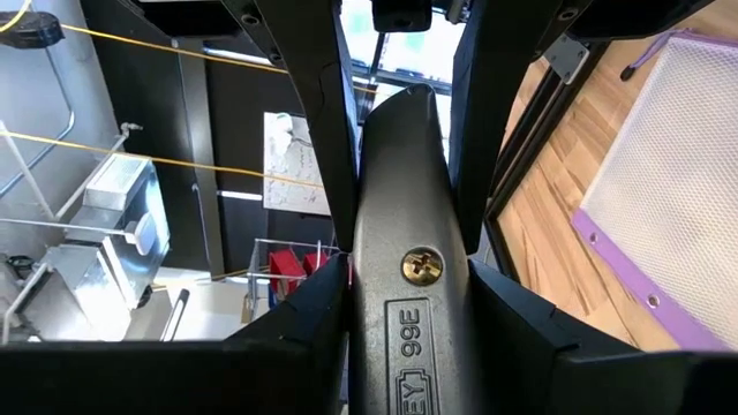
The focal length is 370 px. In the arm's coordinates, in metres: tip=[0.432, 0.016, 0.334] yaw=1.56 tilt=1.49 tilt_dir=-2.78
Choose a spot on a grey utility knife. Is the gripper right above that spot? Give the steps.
Grey utility knife: at (397, 231)
Going straight down, the gripper lands: right of the picture
Offset right in the picture ≈ 0.020 m, after correcting for the viewing angle (in raw pixels, the point is left of the landing spot)
Offset up in the picture ≈ -0.003 m
Picture right, in the arm's axes = (cos(yaw), sin(yaw)) = (cos(1.56), sin(1.56)) = (0.011, 1.000)
Picture up, in the arm's axes = (-sin(yaw), cos(yaw)) = (-1.000, 0.011)
Move = offset right × picture right + offset up × picture up = 0.020 × (0.011, 1.000) + (-0.003) × (-1.000, 0.011) = (0.003, 0.020) m
Target = tip + move = (0.432, 0.016) + (0.003, 0.020) = (0.435, 0.036) m
Length of the move = √(0.003² + 0.020²) = 0.02022 m
Lined up (within 0.02 m)? 0.02022 ≥ 0.02, so no
